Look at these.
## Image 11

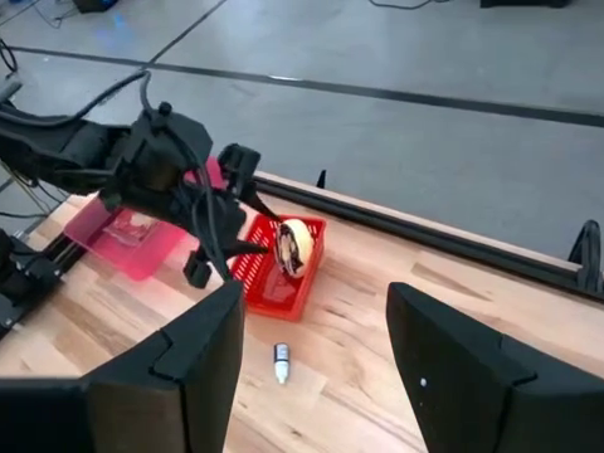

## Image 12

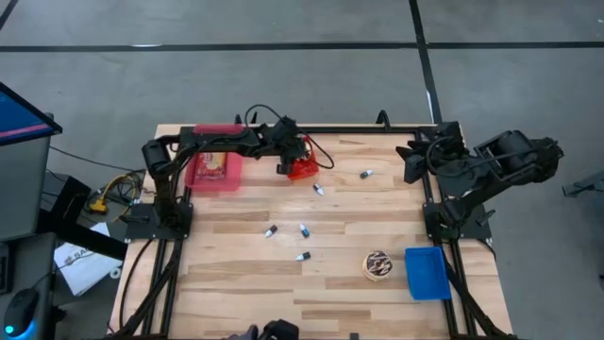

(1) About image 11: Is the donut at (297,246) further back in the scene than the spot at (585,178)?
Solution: Nope.
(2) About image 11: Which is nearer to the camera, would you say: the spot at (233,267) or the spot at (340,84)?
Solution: Depth-wise, of the spot at (233,267) and the spot at (340,84), the nearer is the spot at (233,267).
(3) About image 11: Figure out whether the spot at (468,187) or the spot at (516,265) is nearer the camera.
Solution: Weighing the spot at (516,265) against the spot at (468,187) for camera distance, the nearer is the spot at (516,265).
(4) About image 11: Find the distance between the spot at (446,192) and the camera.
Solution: Looking through the camera, the spot at (446,192) is about 1.73m away.
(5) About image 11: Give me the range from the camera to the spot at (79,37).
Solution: The spot at (79,37) has a depth from the camera of 4.28m.
